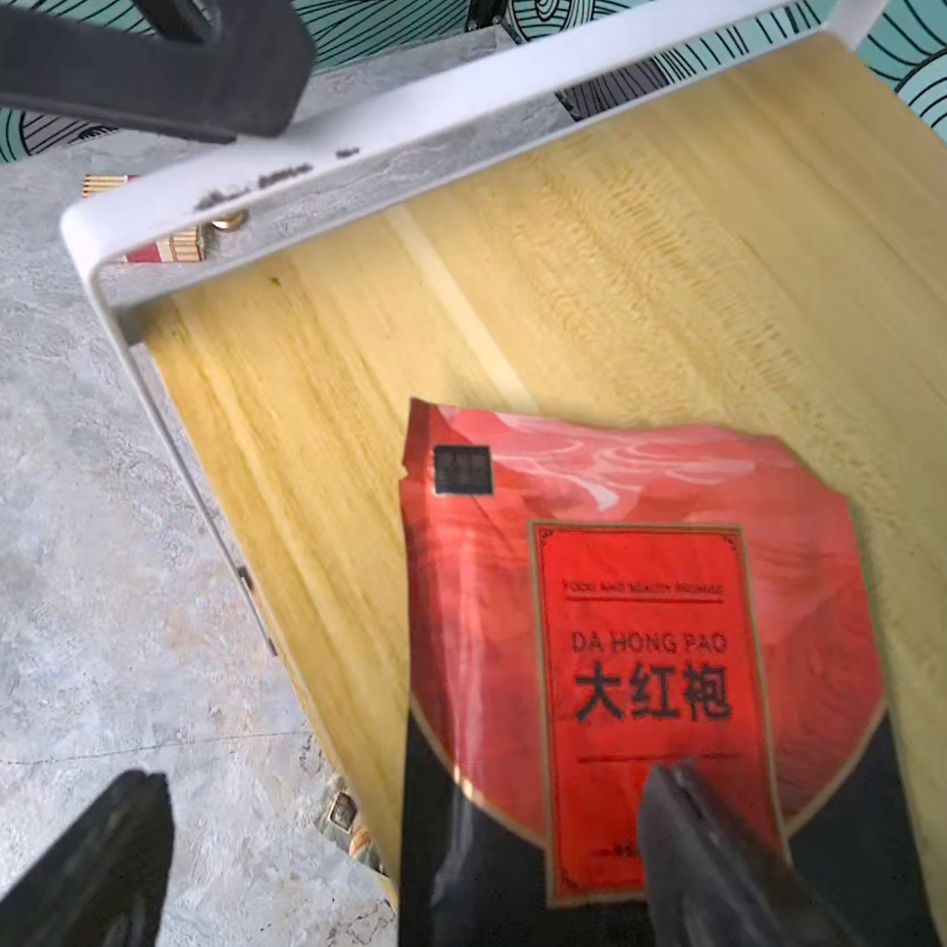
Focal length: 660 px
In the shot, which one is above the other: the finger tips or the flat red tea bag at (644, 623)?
The flat red tea bag at (644, 623)
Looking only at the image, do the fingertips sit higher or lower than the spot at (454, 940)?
Higher
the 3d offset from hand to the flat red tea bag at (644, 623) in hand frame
Right 3.6 cm, then up 2.1 cm, then forward 1.2 cm
